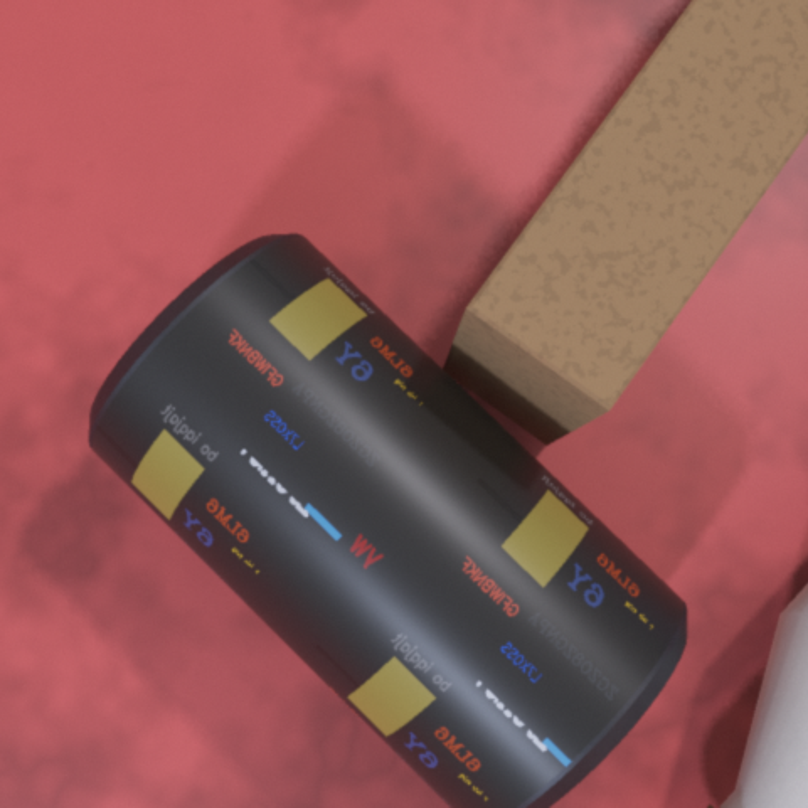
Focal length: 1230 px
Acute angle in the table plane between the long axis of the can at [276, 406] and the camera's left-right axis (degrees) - 44 deg
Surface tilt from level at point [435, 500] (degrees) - 16 deg
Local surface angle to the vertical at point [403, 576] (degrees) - 81 deg
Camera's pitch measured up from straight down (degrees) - 7 deg
